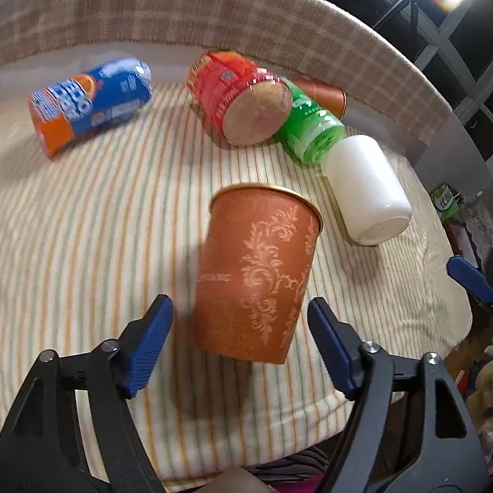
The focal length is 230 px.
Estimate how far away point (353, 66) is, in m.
0.260
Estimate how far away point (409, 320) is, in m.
0.198
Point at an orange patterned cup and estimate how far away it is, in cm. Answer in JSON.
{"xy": [258, 250], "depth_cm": 10.7}
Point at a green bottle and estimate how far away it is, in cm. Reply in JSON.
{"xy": [311, 131], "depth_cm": 21.1}
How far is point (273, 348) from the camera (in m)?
0.098
